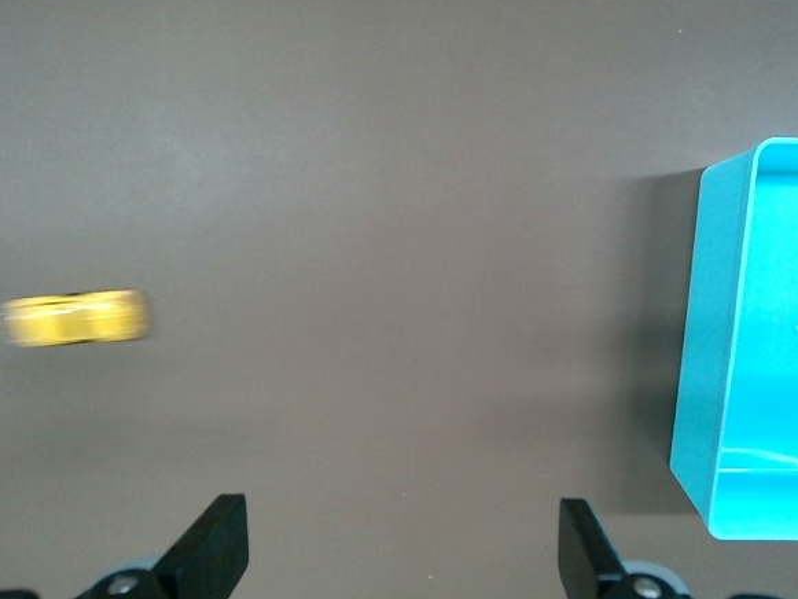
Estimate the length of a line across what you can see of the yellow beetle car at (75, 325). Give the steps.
True size ~ 4.6 cm
Edge pixels: (74, 294), (77, 342)
Size in pixels = sqrt((77 - 74)**2 + (342 - 294)**2) = 48 px
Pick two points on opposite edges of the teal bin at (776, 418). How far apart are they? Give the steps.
True size ~ 31.7 cm
Edge pixels: (774, 139), (774, 539)
Size in pixels = 539 - 139 = 400 px
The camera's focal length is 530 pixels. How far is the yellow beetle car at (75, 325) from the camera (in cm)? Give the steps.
Depth = focal length * true size / size in pixels = 530 * 4.6 / 48 = 50.8 cm
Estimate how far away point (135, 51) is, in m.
0.466
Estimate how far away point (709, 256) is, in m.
0.464
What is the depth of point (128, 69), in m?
0.469
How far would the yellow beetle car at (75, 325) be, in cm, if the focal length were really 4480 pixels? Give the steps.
Depth = focal length * true size / size in pixels = 4480 * 4.6 / 48 = 429.3 cm
